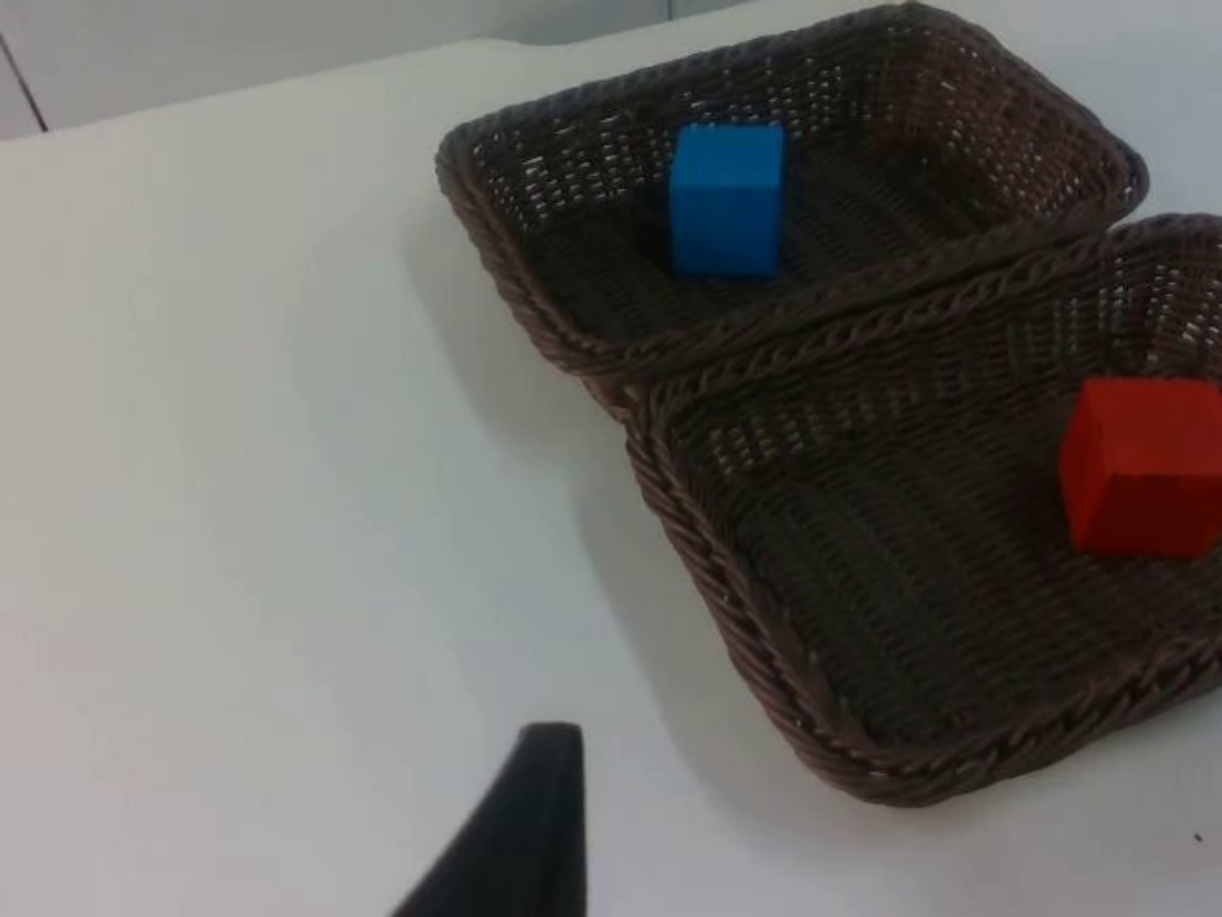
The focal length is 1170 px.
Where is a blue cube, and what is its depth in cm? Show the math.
Position in the image: (728, 167)
Edge pixels: (726, 127), (726, 276)
Apparent span = 276 - 127 = 149 px
Physical span ≈ 6.9 cm
Distance = focal length * physical span / apparent span = 1170 * 6.9 / 149 = 54.2 cm
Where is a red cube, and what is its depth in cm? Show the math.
Position in the image: (1142, 440)
Edge pixels: (1140, 379), (1140, 554)
Apparent span = 554 - 379 = 175 px
Physical span ≈ 6.8 cm
Distance = focal length * physical span / apparent span = 1170 * 6.8 / 175 = 45.5 cm
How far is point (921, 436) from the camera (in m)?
0.505
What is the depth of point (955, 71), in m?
0.606
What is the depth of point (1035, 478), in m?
0.490
